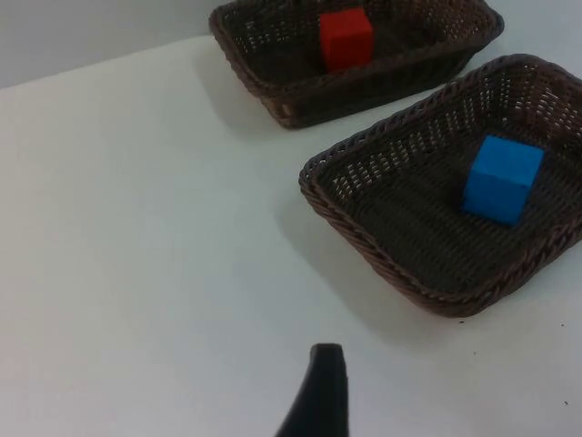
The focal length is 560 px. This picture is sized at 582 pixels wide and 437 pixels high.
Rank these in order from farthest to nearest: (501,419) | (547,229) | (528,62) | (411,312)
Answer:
(528,62)
(547,229)
(411,312)
(501,419)

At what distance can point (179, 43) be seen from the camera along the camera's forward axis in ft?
2.409

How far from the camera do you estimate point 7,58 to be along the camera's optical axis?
66.4 cm

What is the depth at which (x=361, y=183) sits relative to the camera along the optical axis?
51.6 cm

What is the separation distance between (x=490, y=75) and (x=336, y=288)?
267mm

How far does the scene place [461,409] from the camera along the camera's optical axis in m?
0.402

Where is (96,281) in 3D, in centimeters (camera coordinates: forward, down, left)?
(49.0, 4.6, 17.3)

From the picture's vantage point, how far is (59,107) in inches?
25.81

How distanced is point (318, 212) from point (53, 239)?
0.839 ft

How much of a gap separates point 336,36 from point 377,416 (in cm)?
39.3

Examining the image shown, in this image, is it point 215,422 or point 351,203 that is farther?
point 351,203

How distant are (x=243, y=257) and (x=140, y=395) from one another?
0.145m

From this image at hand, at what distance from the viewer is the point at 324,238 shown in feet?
1.670

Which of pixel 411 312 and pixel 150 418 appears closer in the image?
pixel 150 418

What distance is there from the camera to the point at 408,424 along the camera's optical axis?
15.60 inches

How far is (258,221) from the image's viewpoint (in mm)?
526

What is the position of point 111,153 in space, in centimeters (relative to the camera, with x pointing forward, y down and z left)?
(59.9, -8.0, 19.6)

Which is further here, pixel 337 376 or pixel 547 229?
pixel 547 229

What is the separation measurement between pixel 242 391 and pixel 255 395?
0.011m

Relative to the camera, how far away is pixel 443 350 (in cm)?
43.2

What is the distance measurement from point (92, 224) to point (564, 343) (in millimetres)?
422

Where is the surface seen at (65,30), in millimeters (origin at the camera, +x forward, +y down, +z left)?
(668, -235, 273)

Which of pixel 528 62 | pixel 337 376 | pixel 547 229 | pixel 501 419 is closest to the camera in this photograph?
pixel 337 376
